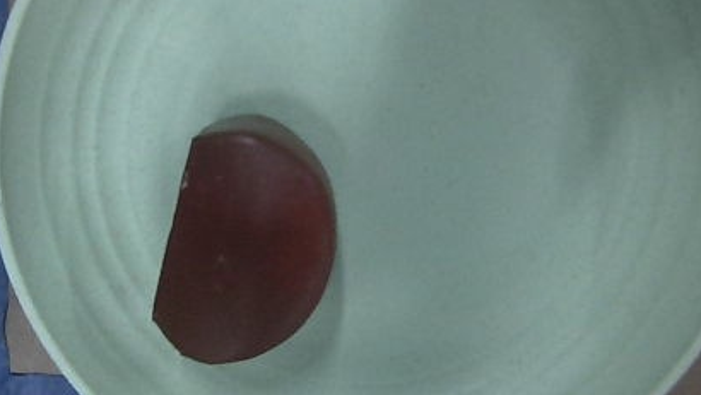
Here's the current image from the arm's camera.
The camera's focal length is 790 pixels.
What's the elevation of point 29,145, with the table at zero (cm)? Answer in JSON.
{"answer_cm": 1.8}
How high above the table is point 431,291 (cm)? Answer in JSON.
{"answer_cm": 0.0}
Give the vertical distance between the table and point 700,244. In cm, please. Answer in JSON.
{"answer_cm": 1.7}
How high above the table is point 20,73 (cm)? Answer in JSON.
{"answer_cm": 2.2}
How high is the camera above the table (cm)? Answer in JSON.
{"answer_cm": 22.0}
